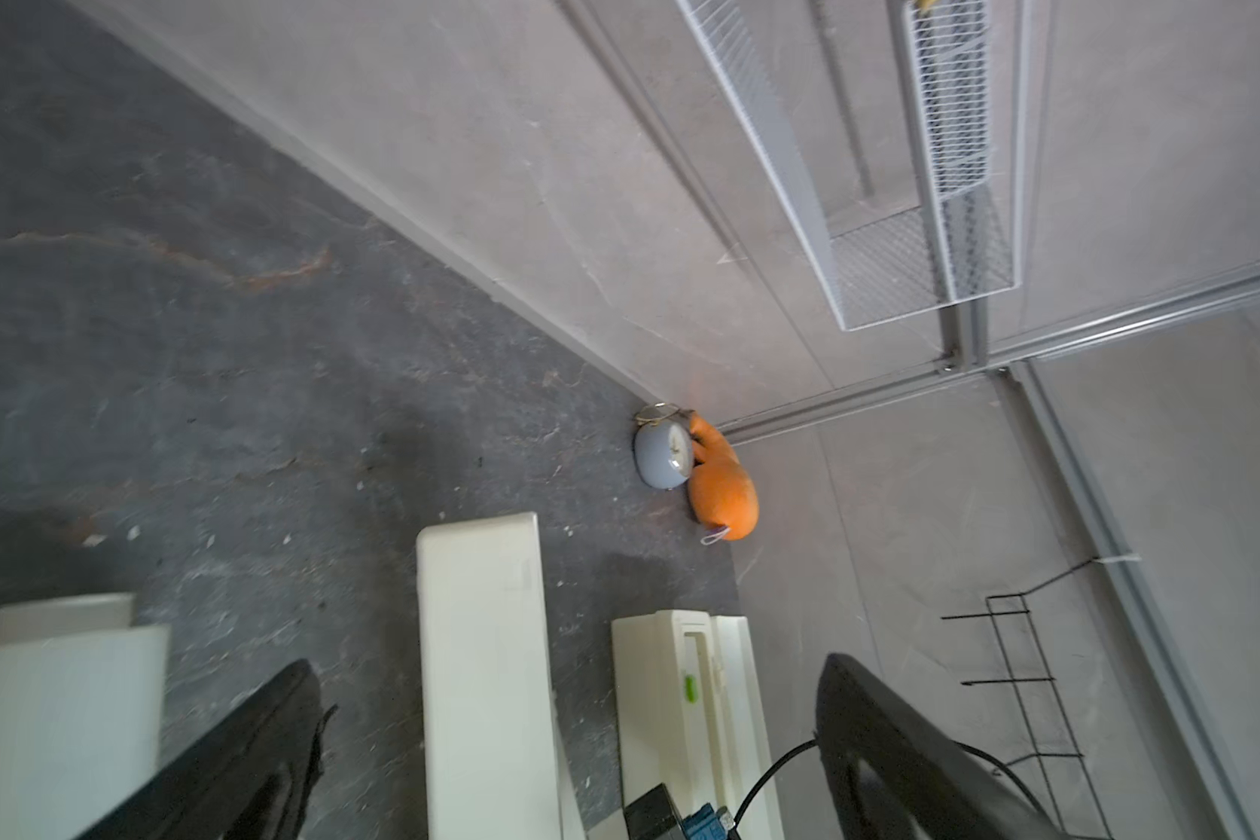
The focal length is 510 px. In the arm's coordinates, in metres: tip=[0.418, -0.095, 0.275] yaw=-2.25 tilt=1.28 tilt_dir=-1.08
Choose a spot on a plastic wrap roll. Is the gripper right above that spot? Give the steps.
Plastic wrap roll: at (37, 716)
Spot straight below the gripper: (160, 742)
Offset right in the image ≈ -0.041 m
Offset up in the image ≈ 0.005 m
Image right, in the arm's axes = (cos(yaw), sin(yaw)) = (cos(-2.25), sin(-2.25)) = (-0.628, -0.778)
Image up, in the arm's axes = (-sin(yaw), cos(yaw)) = (0.778, -0.628)
Move = offset right × image right + offset up × image up = -0.041 × (-0.628, -0.778) + 0.005 × (0.778, -0.628) = (0.030, 0.029) m
New position = tip + move = (0.418, -0.095) + (0.030, 0.029) = (0.448, -0.066) m
Length of the move = √(0.030² + 0.029²) = 0.042 m
Lined up (within 0.02 m)? 0.042 ≥ 0.02, so no
